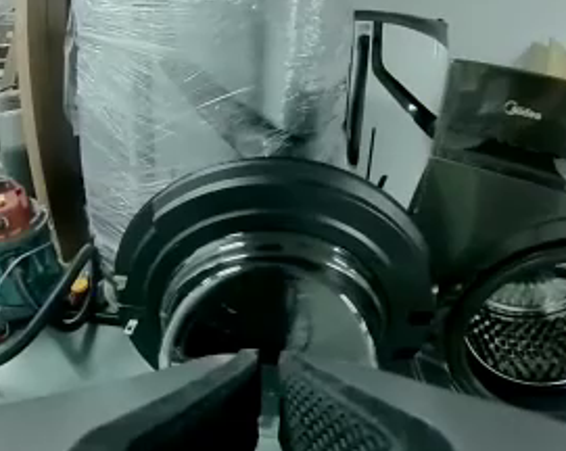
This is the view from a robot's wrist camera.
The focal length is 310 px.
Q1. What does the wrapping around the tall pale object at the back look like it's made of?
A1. Clear plastic film

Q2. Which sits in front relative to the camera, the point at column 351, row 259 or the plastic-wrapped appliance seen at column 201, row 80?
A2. point at column 351, row 259

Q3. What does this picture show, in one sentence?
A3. A gripper's-eye view of a round black appliance part, with a front-loading machine to the right and a plastic-wrapped item behind.

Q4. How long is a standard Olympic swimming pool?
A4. 50 metres

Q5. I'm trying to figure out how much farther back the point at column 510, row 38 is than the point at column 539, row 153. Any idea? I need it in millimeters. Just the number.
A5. 918

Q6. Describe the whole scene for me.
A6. The view looks past two dark gripper fingers at a large round black door or ring with a shiny rim. Behind it stands a tall object wrapped in clear plastic, and on the right is a dark Midea machine with a round opening showing a metal drum. On the left there is a red and teal piece of equipment with a dark hose.

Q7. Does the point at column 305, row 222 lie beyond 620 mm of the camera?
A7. nope

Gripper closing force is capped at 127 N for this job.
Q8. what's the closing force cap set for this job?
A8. 127 N

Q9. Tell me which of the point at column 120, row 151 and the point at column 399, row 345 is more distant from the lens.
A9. point at column 120, row 151

